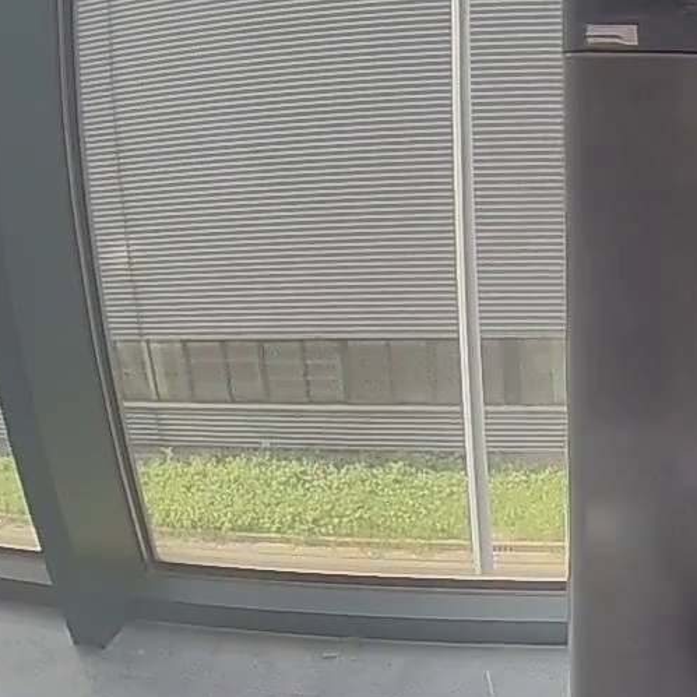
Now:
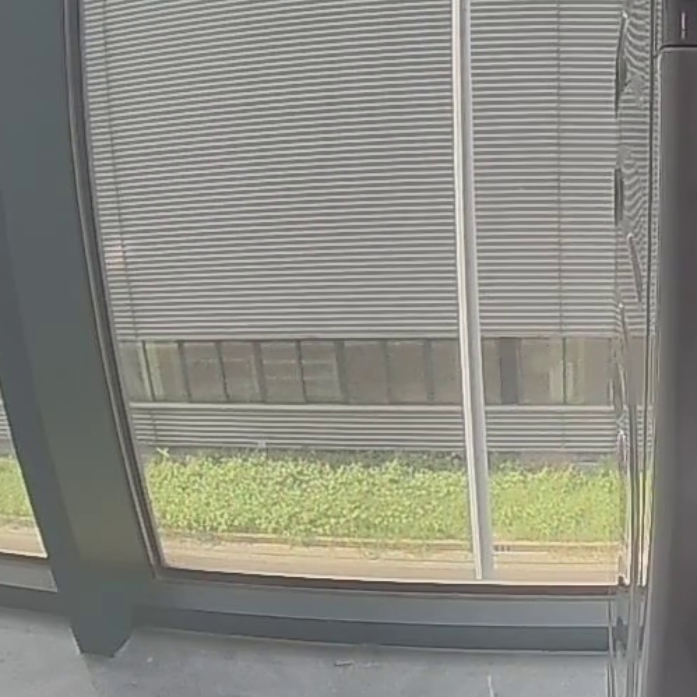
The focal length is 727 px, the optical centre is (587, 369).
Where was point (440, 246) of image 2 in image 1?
[442, 247]
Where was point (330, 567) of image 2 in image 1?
[320, 562]
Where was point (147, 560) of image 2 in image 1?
[140, 555]
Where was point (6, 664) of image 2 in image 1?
[3, 655]
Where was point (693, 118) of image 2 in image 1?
[595, 120]
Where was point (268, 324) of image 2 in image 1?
[258, 323]
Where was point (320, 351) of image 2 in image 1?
[308, 349]
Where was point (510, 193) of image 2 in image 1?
[512, 195]
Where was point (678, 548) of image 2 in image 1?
[597, 535]
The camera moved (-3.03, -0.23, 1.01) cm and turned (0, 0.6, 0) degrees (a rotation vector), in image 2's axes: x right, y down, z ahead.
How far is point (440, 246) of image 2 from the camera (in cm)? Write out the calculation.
Match in image 1: (442, 247)
Lens distortion: small
With the camera's turn undone = (442, 247) rotated by (0, -0.6, 0) degrees = (434, 247)
Parallax in x = 434 − 440 = -6 px, too small to triangulate
Estimated depth ≈ 84.1 cm
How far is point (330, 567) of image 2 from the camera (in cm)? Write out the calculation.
Match in image 1: (320, 562)
Lens distortion: too large to triangulate
Estimated depth ≈ 97.9 cm
